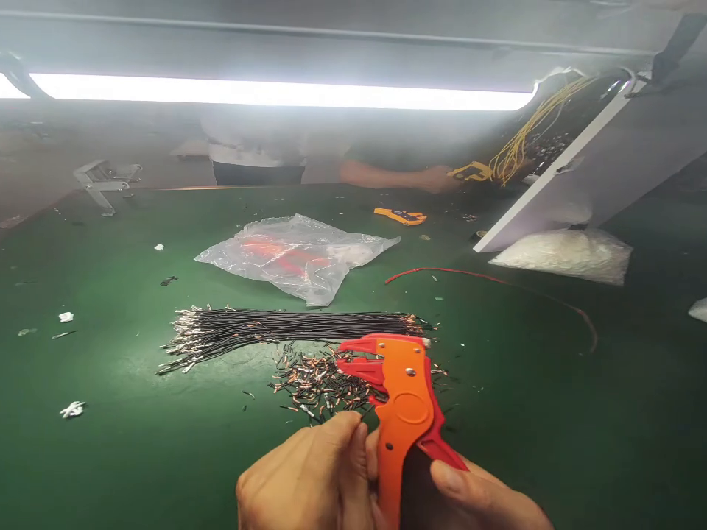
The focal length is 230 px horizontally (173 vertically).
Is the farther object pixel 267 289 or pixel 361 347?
pixel 267 289

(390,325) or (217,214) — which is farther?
(217,214)

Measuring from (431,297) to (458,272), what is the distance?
108mm

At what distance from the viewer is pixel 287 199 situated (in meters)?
0.67

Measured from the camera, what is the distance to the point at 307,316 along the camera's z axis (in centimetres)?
32.8

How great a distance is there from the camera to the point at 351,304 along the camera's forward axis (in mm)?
370

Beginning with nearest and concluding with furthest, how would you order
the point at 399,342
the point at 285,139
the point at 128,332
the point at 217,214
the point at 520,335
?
1. the point at 399,342
2. the point at 128,332
3. the point at 520,335
4. the point at 217,214
5. the point at 285,139

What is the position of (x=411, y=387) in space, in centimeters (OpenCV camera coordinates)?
(4.0, 11.8, 18.1)

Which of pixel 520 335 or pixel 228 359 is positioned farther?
pixel 520 335

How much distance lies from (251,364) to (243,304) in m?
0.11

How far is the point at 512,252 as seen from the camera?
51.5cm

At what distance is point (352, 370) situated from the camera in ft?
0.62

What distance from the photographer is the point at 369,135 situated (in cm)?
74.0

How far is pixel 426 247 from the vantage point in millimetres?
545

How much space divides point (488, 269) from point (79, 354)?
2.169 feet

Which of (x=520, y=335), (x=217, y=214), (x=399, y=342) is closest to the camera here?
(x=399, y=342)

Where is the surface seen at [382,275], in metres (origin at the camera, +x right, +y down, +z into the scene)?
(0.049, 0.026, 0.436)

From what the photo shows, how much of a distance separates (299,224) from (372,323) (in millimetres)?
335

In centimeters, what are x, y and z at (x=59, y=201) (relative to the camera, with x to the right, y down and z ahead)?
(-81.8, -23.7, 50.5)

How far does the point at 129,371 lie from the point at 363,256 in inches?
15.88

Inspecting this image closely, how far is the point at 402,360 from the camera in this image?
0.627ft

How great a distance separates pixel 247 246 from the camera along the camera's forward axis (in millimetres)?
351

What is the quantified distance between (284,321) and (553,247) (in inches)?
19.12
